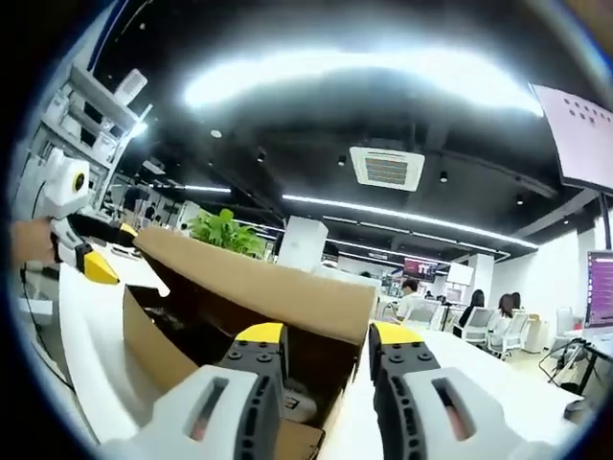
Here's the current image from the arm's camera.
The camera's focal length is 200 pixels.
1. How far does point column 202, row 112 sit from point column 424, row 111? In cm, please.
308.1 centimetres
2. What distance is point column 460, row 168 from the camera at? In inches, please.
89.7 inches
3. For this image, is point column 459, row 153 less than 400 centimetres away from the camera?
yes
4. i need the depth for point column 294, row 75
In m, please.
1.645 metres
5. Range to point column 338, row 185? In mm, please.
3644 millimetres
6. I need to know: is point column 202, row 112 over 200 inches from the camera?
no
